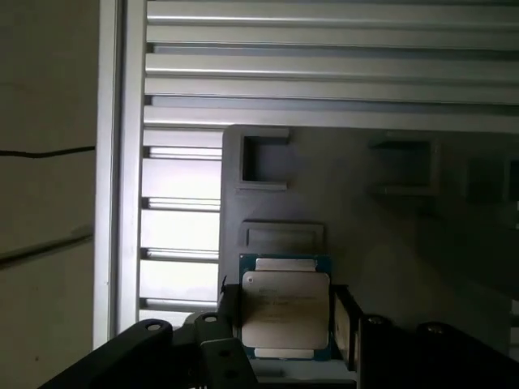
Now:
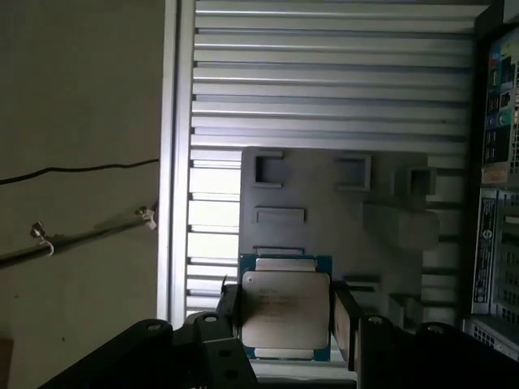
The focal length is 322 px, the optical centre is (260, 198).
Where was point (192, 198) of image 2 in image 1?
[147, 206]
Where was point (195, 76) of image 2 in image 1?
[150, 15]
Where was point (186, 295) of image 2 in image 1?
hidden
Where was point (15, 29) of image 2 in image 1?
out of view
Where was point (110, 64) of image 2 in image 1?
[91, 50]
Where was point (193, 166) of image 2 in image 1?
[148, 156]
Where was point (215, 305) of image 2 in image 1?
hidden
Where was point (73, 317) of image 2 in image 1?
[50, 334]
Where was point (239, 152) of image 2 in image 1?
[219, 134]
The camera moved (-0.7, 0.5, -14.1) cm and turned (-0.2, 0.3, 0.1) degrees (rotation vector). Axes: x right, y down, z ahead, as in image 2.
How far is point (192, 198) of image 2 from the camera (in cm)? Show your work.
Same point in image 1: (147, 206)
Lens distortion: small
With the camera's turn undone = (147, 206) rotated by (0.2, -0.3, -0.1) degrees = (145, 205)
Shift in x = 145 − 192 = -47 px
Pixels from centre = 145 − 260 = -115 px
Depth = (focal length × move right − pixels from centre × move ahead) ÷ shift = (322 × (-0.7) − (-115) × (-14.1)) ÷ (-47) = (-225.4 − 1621.5) ÷ (-47) = -1846.9 ÷ (-47) = 39.3 cm
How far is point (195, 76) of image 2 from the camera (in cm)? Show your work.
Same point in image 1: (150, 15)
Lens distortion: small
With the camera's turn undone = (150, 15) rotated by (0.2, -0.3, -0.1) degrees = (148, 13)
Shift in y = 13 − 76 = -63 px
Pixels from centre = 13 − 198 = -185 px
Depth = (focal length × move down − pixels from centre × move ahead) ÷ shift = (322 × 0.5 − (-185) × (-14.1)) ÷ (-63) = (161 − 2608.5) ÷ (-63) = -2447.5 ÷ (-63) = 38.8 cm
